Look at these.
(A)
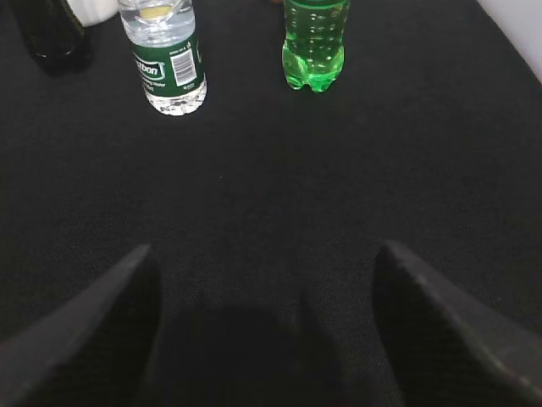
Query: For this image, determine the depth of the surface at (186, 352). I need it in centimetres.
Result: 25.2 centimeters.
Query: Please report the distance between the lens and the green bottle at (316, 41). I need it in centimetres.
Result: 35.9 centimeters.
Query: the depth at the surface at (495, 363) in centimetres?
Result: 6.8 centimeters.
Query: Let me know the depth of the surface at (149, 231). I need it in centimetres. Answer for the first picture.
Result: 30.0 centimeters.
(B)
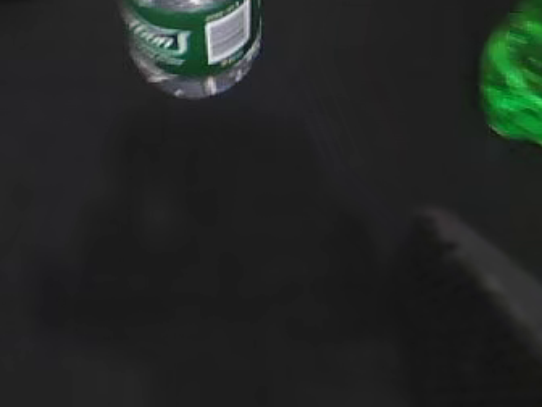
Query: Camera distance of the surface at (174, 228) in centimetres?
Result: 31.5 centimeters.
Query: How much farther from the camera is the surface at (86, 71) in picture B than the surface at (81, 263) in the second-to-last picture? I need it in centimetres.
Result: 4.6 centimeters.
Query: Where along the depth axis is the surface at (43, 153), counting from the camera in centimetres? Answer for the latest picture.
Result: 32.2 centimeters.
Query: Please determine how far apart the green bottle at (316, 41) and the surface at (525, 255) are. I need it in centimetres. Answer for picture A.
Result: 23.0 centimeters.
